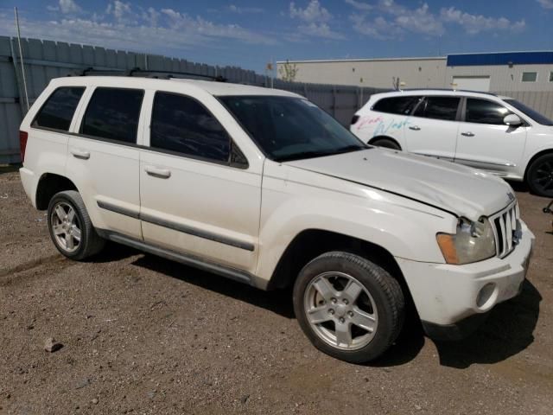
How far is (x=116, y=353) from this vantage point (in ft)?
10.6

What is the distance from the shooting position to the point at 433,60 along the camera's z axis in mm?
48750

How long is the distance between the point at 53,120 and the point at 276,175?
2.68 metres

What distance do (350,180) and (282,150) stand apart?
66cm

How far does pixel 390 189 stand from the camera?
9.71 feet

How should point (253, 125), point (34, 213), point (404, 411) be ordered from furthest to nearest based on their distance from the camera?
point (34, 213) > point (253, 125) > point (404, 411)

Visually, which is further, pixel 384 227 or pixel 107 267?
pixel 107 267

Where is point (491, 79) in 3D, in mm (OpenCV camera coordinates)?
(19548, -11682, 44219)

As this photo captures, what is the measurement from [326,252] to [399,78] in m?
51.2

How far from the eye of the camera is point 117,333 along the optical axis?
3494mm

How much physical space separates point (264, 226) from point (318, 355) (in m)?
0.94

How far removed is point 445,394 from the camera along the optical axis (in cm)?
287

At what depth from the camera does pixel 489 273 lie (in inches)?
109

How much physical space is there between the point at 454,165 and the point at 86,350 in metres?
3.15

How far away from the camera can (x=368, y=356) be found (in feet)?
10.0

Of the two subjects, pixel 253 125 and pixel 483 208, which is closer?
pixel 483 208

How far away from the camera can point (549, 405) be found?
2771mm

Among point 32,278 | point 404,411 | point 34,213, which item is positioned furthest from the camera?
point 34,213

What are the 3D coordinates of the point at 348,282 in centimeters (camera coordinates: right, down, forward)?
(46, 47, 307)

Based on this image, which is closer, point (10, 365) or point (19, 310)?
point (10, 365)

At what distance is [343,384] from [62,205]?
3.21 metres

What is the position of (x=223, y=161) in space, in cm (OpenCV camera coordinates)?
(-38, -33, 349)

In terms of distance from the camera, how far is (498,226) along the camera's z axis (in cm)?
307
